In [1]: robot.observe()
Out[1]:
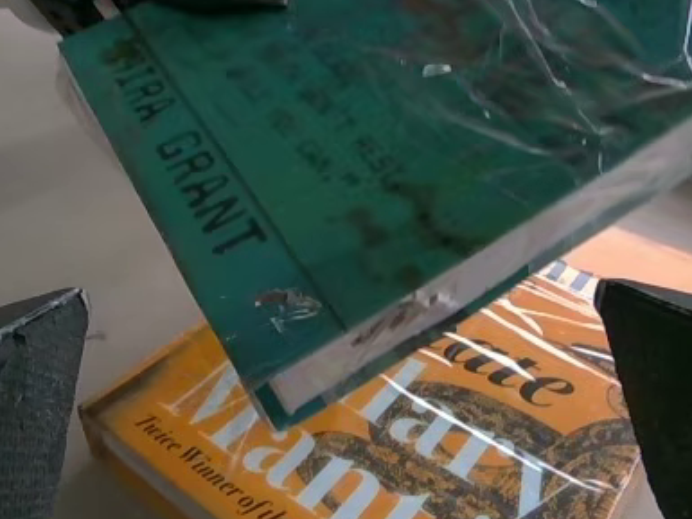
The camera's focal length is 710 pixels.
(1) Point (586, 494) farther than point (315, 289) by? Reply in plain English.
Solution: Looks like 65 mm.
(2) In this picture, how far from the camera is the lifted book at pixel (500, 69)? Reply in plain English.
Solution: About 209 mm.
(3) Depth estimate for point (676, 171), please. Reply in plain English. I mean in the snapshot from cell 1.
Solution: Point (676, 171) sits about 199 mm away.
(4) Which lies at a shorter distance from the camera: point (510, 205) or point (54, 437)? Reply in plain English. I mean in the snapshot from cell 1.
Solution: Should be point (54, 437).
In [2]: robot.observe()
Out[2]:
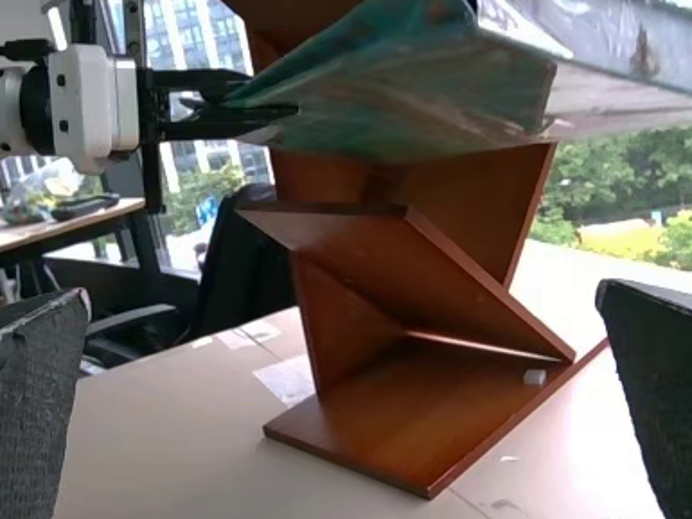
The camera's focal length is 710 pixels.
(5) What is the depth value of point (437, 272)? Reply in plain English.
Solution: It's about 474 mm away.
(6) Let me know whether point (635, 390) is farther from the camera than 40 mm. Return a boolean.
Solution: True
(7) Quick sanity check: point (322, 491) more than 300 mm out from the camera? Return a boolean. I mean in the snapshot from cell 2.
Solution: True
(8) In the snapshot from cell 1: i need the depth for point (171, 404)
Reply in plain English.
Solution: Approximately 255 mm.
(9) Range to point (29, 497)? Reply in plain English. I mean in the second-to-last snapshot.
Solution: Roughly 77 mm.
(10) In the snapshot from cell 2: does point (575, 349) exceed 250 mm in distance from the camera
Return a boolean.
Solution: True
